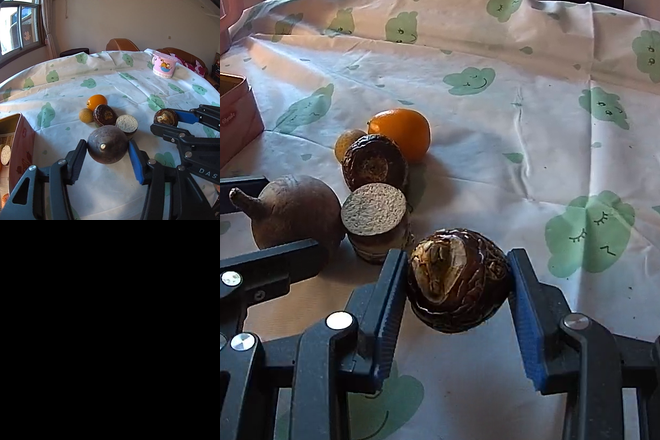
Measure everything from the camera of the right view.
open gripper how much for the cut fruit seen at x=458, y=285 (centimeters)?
That'd be about 3.4cm.
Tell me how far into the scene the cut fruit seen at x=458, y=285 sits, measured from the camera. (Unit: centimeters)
Roughly 9.7cm.
